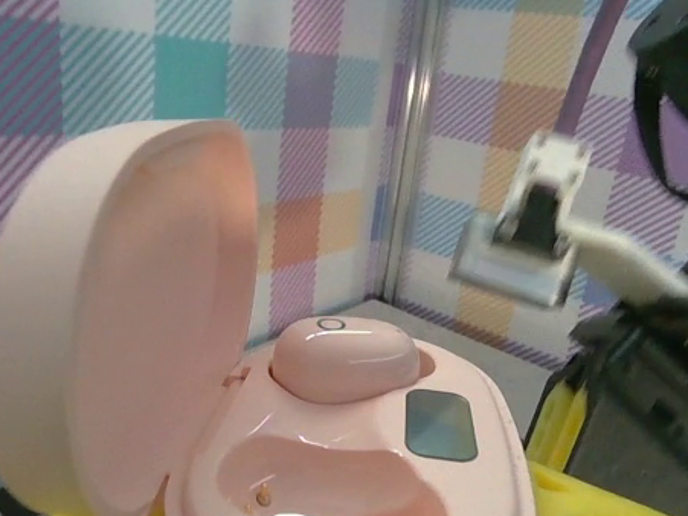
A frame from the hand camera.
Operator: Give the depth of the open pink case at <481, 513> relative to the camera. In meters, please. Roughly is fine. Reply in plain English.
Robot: Relative to the camera, the open pink case at <481, 513> sits at a depth of 0.06 m.
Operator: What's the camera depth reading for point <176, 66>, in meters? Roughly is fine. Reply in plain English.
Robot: The depth of point <176, 66> is 0.57 m.
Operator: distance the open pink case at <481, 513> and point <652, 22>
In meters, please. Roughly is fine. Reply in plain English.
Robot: Going straight from the open pink case at <481, 513> to point <652, 22> covers 0.22 m.
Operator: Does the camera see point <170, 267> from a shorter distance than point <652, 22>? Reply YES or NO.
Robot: YES
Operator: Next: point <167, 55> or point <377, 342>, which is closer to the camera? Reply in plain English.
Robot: Out of point <167, 55> and point <377, 342>, closest to the camera is point <377, 342>.
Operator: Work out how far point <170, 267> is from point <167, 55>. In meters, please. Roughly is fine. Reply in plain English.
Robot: From point <170, 267> to point <167, 55> it is 0.54 m.
